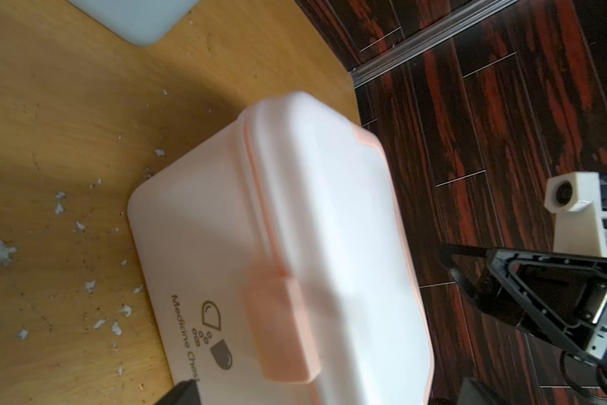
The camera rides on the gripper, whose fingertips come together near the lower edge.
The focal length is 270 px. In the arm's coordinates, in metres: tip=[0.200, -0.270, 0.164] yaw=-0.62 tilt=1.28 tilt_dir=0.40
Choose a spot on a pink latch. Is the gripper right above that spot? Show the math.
Pink latch: at (281, 330)
Going straight down, the gripper lands at: (101, 395)
Gap right in the picture ≈ 0.013 m
Gap up in the picture ≈ 0.025 m
Picture right, in the arm's axes = (cos(yaw), sin(yaw)) = (cos(-0.62), sin(-0.62)) = (0.814, -0.581)
Picture up, in the arm's axes = (-sin(yaw), cos(yaw)) = (0.581, 0.814)
Move = gap right * picture right + gap up * picture up = 0.013 * (0.814, -0.581) + 0.025 * (0.581, 0.814) = (0.025, 0.013) m
Goal = tip + move = (0.200, -0.270) + (0.025, 0.013) = (0.225, -0.257) m
Distance to move = sqrt(0.025^2 + 0.013^2) = 0.028 m
Lined up (within 0.02 m)? 0.028 >= 0.02, so no
